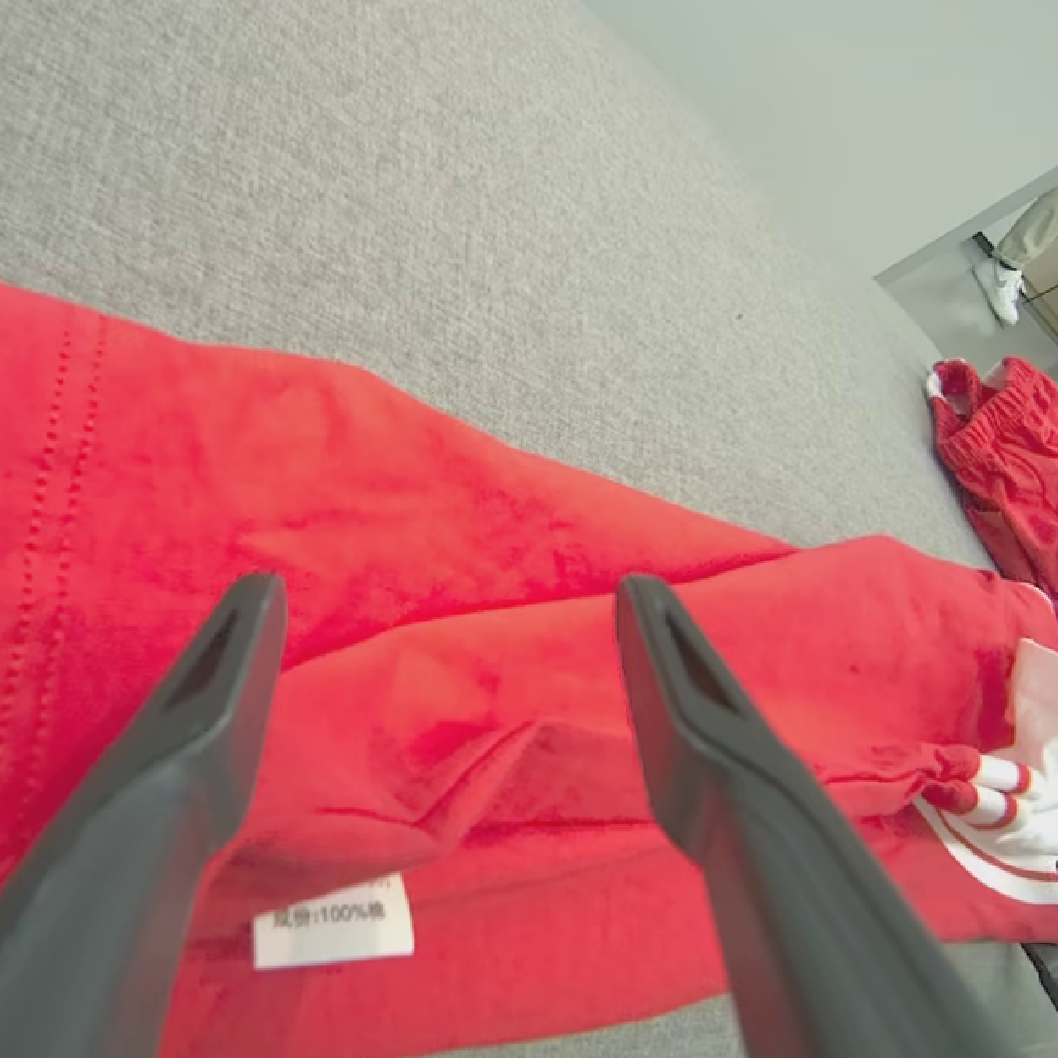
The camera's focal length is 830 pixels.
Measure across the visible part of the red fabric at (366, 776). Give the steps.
Physical size ≈ 12.7 cm
Edge pixels: (296, 357), (413, 1053)
Apparent size = √((413 − 296)² + (1053 − 357)²) = 706 px
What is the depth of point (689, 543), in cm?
21.8
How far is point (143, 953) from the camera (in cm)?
6.6
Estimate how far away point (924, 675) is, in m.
0.269
